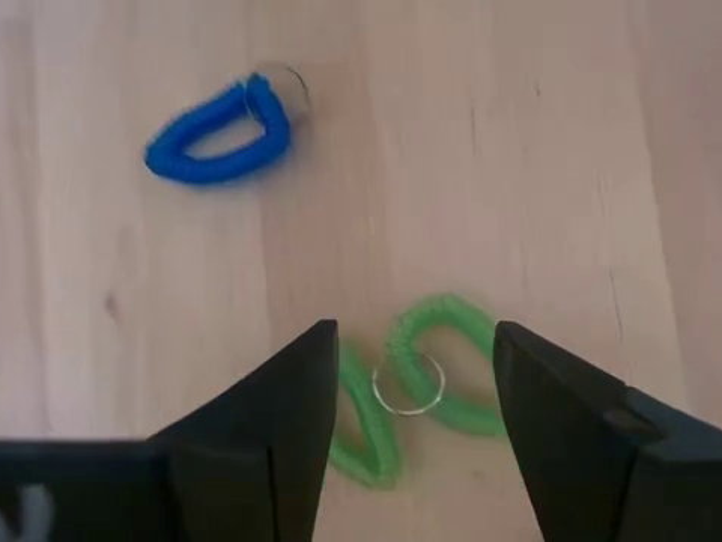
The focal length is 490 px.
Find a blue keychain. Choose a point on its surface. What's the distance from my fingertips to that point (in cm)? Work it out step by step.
Where the fingertips would meet: at (421, 354), depth ≈ 10.9 cm
Blue keychain: at (248, 98), depth ≈ 18.2 cm
Ahead = object depth − fingertip depth = 18.2 − 10.9 = 7.3 cm
Right of the fingertips ≈ -5.7 cm
Down from the fingertips ≈ -8.3 cm
Distance = √(ahead² + right² + down²) = √(7.3² + (-5.7)² + (-8.3)²) = 12.4 cm
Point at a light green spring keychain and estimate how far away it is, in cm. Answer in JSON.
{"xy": [369, 465], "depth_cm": 17.2}
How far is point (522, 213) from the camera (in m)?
0.174
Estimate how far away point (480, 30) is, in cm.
18.1
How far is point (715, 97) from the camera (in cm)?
16.9
